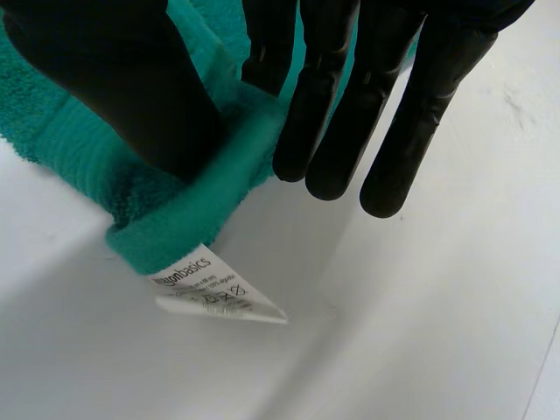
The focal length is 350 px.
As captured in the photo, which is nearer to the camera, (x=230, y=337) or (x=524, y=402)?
(x=230, y=337)

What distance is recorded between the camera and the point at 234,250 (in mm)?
173

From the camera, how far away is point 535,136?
29.5 cm

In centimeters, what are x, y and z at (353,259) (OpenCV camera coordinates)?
(4.3, 2.9, 19.3)

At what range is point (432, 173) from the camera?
0.236 metres

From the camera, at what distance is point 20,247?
5.66 inches

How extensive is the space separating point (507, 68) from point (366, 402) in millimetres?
323

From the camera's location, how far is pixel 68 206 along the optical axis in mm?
155

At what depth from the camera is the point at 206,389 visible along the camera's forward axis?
0.149 m

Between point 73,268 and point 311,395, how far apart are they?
122 mm

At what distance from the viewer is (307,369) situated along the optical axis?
6.47 inches

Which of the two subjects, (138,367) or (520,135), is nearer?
(138,367)

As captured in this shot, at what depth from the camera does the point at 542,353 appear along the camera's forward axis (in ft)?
0.700

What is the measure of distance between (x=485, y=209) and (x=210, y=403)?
21.5 cm

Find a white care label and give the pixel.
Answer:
[215, 293]

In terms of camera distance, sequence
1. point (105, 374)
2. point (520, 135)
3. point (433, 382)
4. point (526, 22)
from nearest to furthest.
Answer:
point (105, 374) < point (433, 382) < point (520, 135) < point (526, 22)

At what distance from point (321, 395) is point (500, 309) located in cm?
13.2

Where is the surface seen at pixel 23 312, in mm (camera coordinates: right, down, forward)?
(-102, 42, 137)
